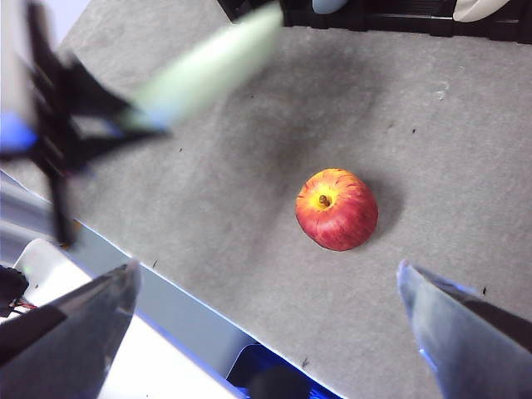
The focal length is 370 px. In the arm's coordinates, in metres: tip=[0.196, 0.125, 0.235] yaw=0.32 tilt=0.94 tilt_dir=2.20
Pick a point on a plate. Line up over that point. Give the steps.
Plate: at (207, 66)
Where the gripper would land: (372, 351)
Error right in the picture: about -0.069 m
Error up in the picture: about 0.173 m
Picture right, in the arm's axes = (cos(yaw), sin(yaw)) = (cos(0.32), sin(0.32)) = (0.949, 0.315)
Picture up, in the arm's axes = (-sin(yaw), cos(yaw)) = (-0.315, 0.949)
Move = error right * picture right + error up * picture up = -0.069 * (0.949, 0.315) + 0.173 * (-0.315, 0.949) = (-0.120, 0.142) m
Goal = tip + move = (0.196, 0.125) + (-0.120, 0.142) = (0.076, 0.267) m
Length of the move = sqrt((-0.120)^2 + 0.142^2) = 0.186 m
Already lined up (within 0.02 m)? 0.186 >= 0.02, so no
